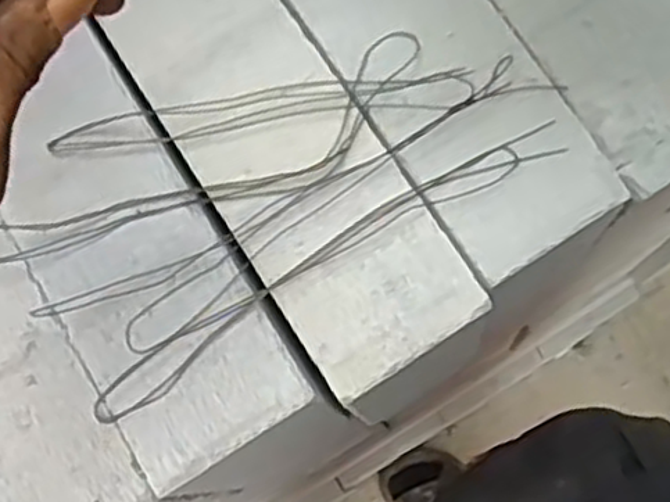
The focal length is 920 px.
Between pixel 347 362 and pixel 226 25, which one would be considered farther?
pixel 226 25

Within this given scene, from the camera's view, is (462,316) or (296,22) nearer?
(462,316)

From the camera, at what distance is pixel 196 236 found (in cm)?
38.9

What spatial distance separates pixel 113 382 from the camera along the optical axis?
379mm

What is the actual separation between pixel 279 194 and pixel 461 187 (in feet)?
0.253

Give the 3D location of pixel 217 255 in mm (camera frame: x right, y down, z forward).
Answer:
(-49, 2, 387)

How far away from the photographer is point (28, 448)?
1.230 feet

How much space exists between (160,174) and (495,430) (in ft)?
3.482

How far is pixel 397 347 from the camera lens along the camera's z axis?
37.2 centimetres

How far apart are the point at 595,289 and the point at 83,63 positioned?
0.571m

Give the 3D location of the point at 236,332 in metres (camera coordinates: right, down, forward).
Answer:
(-0.040, 0.033, 0.378)

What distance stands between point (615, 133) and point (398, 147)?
92mm

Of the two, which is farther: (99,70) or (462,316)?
(99,70)

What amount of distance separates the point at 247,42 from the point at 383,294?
0.129m

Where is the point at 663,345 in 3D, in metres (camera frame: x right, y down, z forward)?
(0.477, 0.138, 1.315)

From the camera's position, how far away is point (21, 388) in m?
0.381

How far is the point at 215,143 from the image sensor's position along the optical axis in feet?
1.316

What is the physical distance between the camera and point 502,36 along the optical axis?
1.320 ft

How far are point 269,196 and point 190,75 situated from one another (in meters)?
0.067

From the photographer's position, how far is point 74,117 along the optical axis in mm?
405

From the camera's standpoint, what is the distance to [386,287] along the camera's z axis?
377 mm
